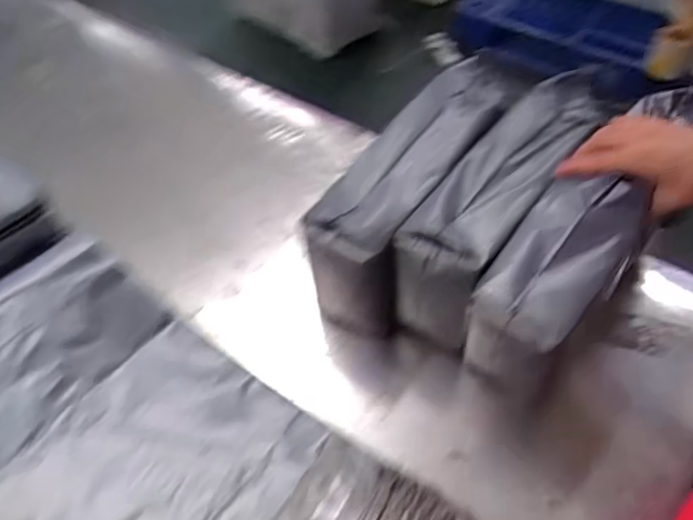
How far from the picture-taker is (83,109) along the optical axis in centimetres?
106.0

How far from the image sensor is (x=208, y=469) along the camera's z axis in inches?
20.84

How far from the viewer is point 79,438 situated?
55.4 cm

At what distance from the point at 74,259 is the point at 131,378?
0.513 feet

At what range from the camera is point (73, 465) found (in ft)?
1.764

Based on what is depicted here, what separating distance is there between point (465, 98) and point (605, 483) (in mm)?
437

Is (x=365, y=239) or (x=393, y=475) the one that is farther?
(x=365, y=239)

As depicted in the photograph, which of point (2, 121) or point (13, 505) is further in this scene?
point (2, 121)

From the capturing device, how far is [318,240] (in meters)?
0.574

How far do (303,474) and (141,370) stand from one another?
0.640ft

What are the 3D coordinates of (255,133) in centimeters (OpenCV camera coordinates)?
(-15.3, -21.3, 102.2)

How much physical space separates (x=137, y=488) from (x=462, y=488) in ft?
0.920

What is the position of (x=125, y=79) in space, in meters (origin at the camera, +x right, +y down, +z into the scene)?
(-0.374, -0.306, 1.038)

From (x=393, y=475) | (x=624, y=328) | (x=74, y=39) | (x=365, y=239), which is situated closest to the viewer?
(x=393, y=475)

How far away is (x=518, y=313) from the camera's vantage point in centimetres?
48.9

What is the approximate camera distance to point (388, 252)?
0.555 metres

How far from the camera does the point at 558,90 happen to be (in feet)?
2.339

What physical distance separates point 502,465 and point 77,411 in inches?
15.76

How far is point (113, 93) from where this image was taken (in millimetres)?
1046

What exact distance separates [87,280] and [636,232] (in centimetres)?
53.9

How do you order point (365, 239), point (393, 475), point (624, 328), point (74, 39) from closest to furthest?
point (393, 475) → point (365, 239) → point (624, 328) → point (74, 39)

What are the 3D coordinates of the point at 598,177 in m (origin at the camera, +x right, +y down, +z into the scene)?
(0.238, -0.078, 0.554)
